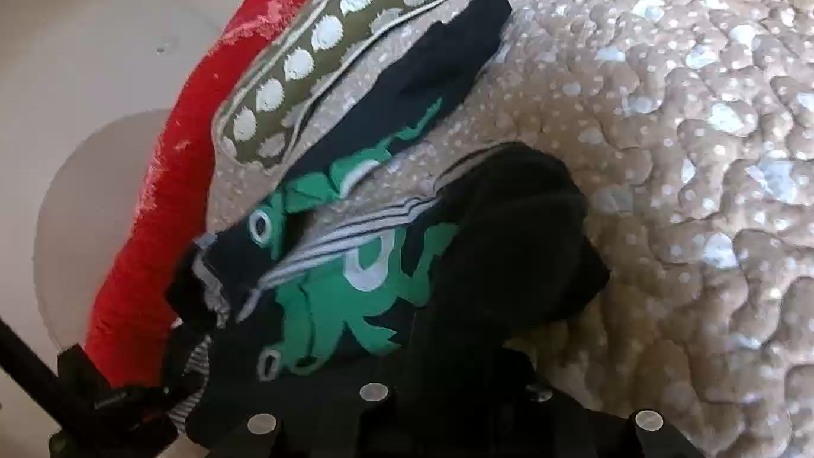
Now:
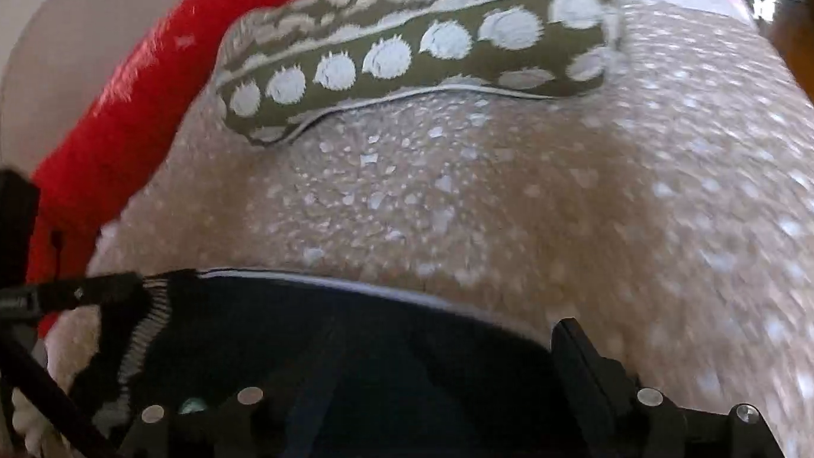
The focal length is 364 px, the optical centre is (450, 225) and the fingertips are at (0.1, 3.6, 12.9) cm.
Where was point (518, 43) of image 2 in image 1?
out of view
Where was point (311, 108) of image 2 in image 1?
[294, 104]
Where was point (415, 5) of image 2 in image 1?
out of view
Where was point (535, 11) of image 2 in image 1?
out of view
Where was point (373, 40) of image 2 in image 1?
[311, 28]
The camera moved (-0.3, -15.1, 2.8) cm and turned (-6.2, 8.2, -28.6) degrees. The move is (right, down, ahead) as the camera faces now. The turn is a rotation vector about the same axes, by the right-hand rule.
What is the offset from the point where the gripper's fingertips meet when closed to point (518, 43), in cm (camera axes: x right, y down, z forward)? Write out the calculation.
Match in image 1: out of view, so can't triangulate
Depth by eye ≈ 22.3 cm
Right of the camera ≈ 4.7 cm
Down from the camera ≈ -12.4 cm
From the fingertips = (right, down, depth) - fingertips = (4.7, -12.4, 22.3) - (0.1, 3.6, 12.9) = (4.6, -16.0, 9.4) cm
Would closing now pinch that exact spot? no
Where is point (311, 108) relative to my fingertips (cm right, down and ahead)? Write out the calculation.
Match in image 1: (294, 104)
Lens distortion: too large to triangulate
Depth by eye ≈ 30.4 cm
Right of the camera ≈ -12.7 cm
Down from the camera ≈ -10.7 cm
From the fingertips = (right, down, depth) - fingertips = (-12.7, -10.7, 30.4) - (0.1, 3.6, 12.9) = (-12.8, -14.3, 17.5) cm
Would closing now pinch that exact spot? no
